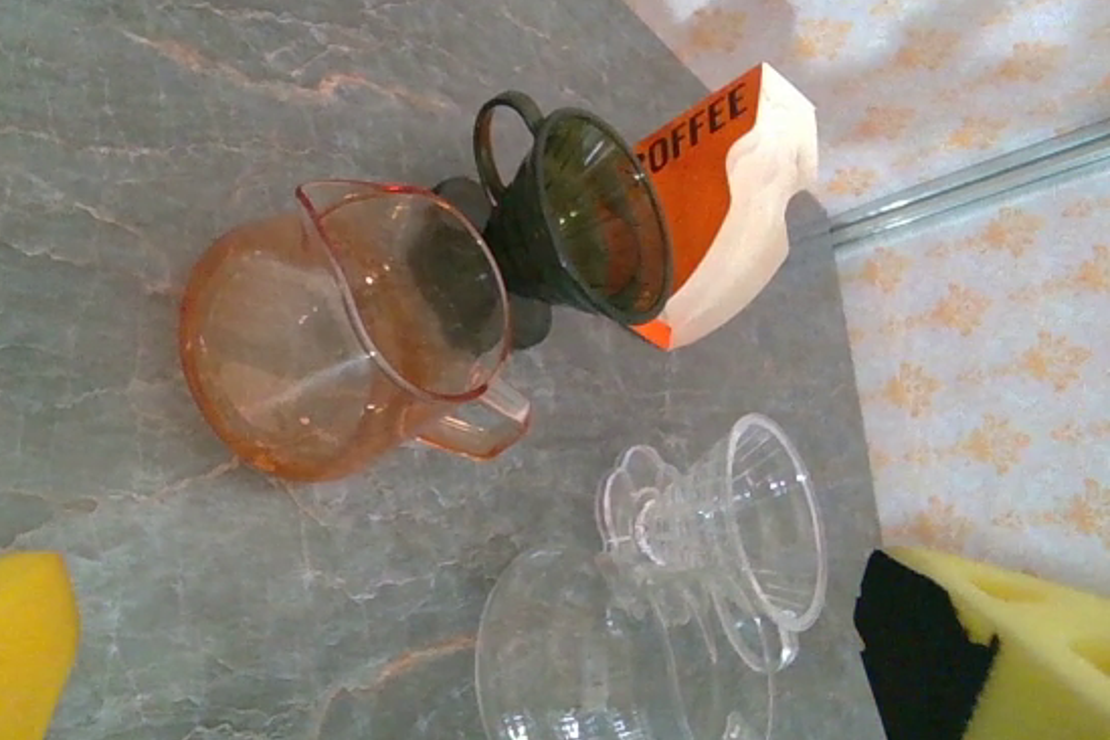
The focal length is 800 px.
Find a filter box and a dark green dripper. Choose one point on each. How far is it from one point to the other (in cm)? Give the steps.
Filter box: pixel (726, 203), depth ≈ 45.9 cm
Dark green dripper: pixel (587, 215), depth ≈ 41.0 cm
Difference in the image plane ≈ 9.0 cm
Depth difference = 45.9 - 41.0 = 4.9 cm
Distance = √(difference in the image plane² + depth difference²) = √(9.0² + 4.9²) = 10.2 cm
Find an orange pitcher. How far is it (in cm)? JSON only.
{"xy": [354, 354], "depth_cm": 25.8}
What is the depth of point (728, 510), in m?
0.367
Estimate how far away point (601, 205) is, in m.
0.409
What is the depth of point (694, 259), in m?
0.470
